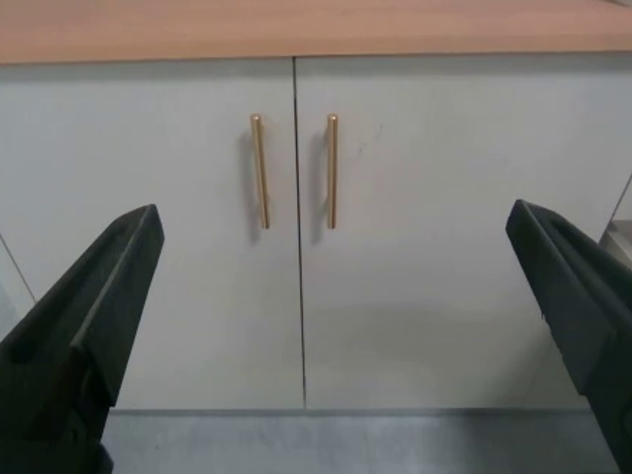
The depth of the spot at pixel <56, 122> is 50 cm.
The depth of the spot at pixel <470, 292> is 68 cm.
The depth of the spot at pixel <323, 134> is 52 cm.
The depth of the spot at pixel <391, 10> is 54 cm.
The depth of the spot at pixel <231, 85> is 48 cm.
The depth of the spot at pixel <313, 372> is 80 cm.
